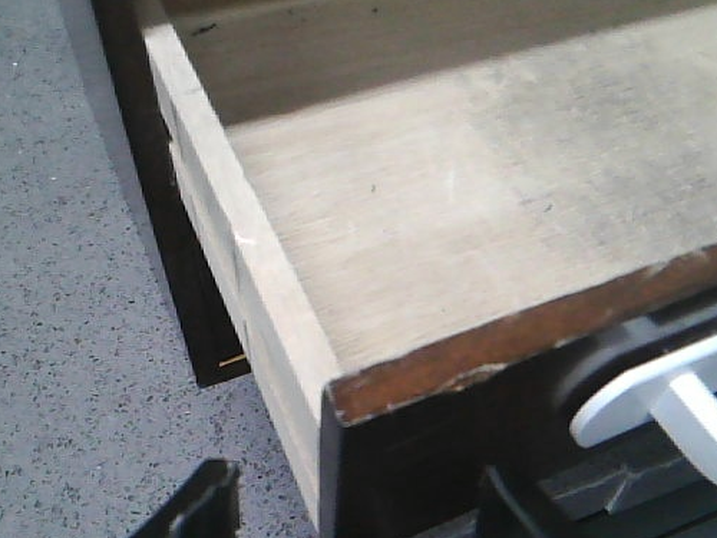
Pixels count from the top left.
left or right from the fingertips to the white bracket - right
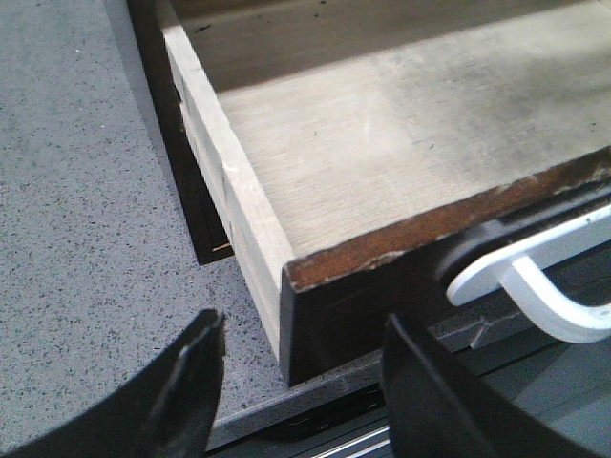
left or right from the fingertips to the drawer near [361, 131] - right
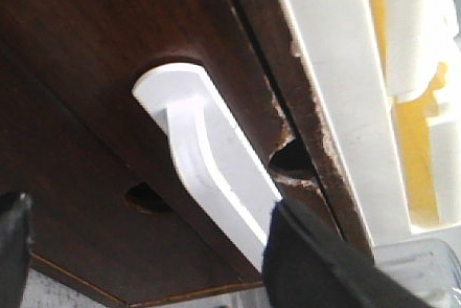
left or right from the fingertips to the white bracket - right
